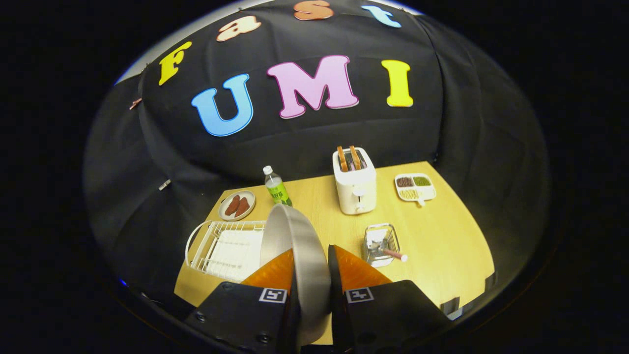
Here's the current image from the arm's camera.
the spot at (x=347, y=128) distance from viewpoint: 68.1 cm.
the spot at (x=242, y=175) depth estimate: 80.6 cm.
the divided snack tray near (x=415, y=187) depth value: 53.2 cm.
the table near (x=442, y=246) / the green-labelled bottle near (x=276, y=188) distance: 56.3 cm.
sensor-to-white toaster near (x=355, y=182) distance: 43.2 cm.
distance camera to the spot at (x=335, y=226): 49.3 cm.
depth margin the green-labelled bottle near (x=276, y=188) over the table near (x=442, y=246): 19.6 cm.
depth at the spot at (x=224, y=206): 66.7 cm.
